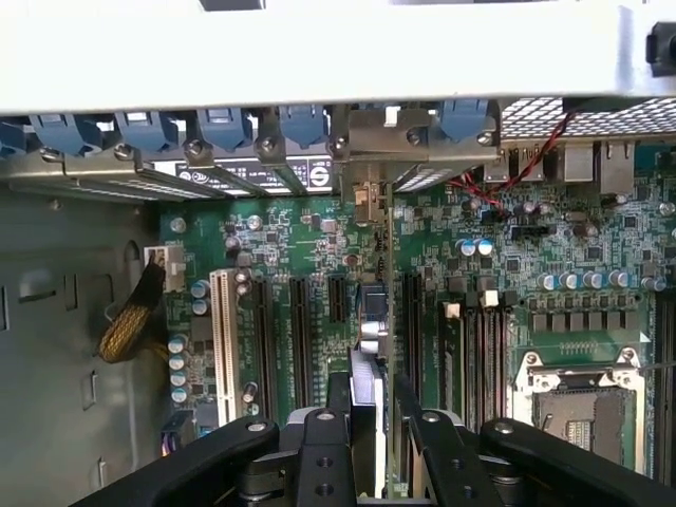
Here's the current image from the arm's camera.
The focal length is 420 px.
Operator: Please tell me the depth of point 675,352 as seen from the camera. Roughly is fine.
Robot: ~23cm.
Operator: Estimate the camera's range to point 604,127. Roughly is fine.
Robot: ~17cm.
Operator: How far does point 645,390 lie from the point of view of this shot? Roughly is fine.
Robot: ~24cm.
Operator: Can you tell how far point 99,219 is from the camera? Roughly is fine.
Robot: ~18cm.
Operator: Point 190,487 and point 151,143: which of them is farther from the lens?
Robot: Point 151,143.
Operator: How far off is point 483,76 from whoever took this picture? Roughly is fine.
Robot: ~7cm.
